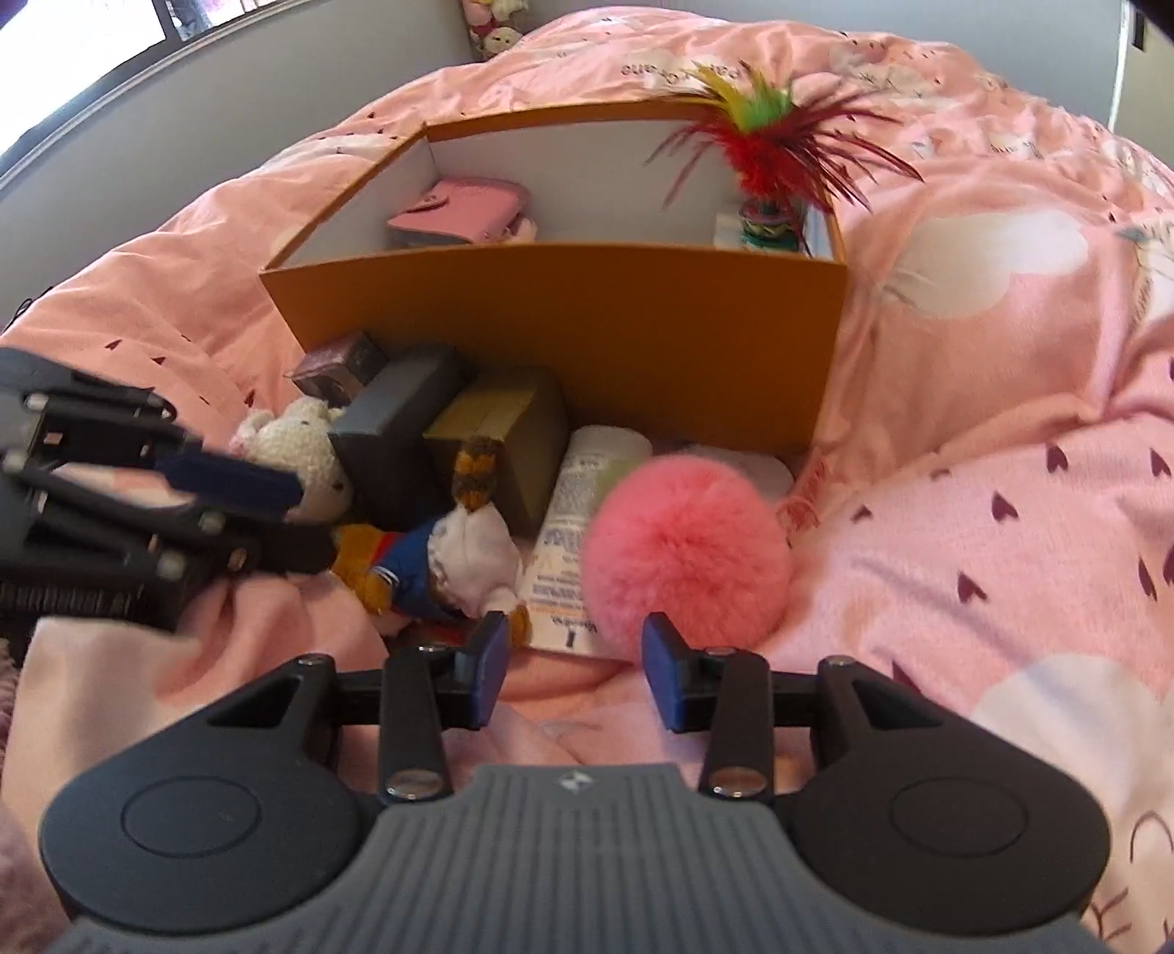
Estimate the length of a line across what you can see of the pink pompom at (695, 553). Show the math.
Physical size ≈ 7.5 cm
Endpoints: (582, 567), (788, 543)
Apparent size = √((788 - 582)² + (567 - 543)²) = 207 px
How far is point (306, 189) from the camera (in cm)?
44.9
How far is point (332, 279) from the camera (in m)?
0.250
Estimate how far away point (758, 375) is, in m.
0.234
